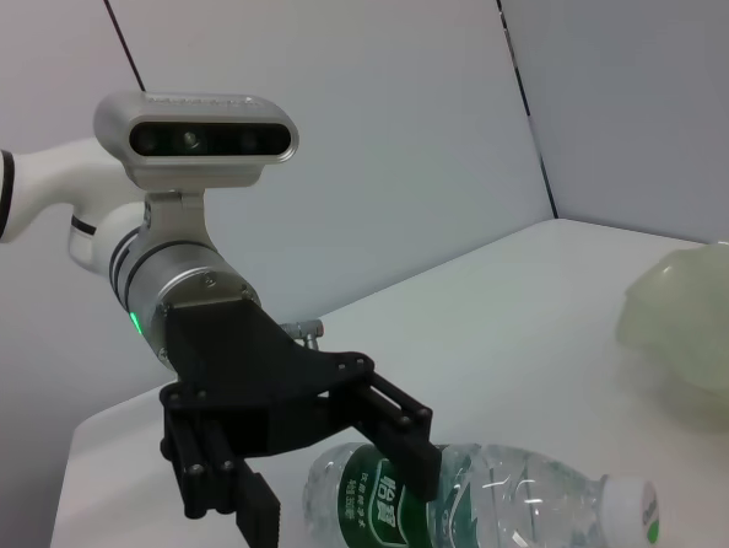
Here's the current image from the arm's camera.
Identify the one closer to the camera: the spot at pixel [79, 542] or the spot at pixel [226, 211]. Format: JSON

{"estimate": "spot at pixel [79, 542]"}

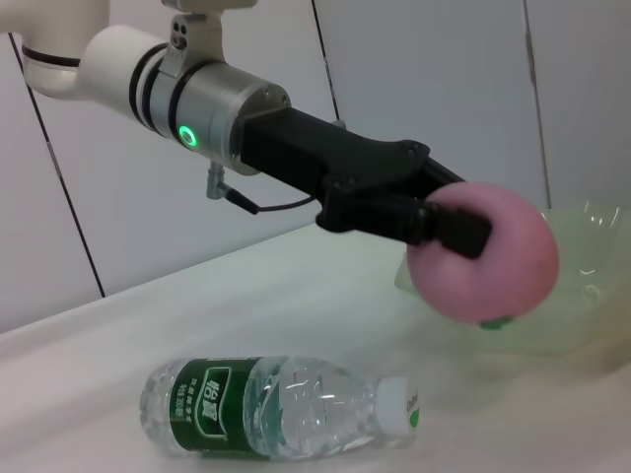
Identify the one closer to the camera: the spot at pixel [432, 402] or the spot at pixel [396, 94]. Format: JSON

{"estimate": "spot at pixel [432, 402]"}

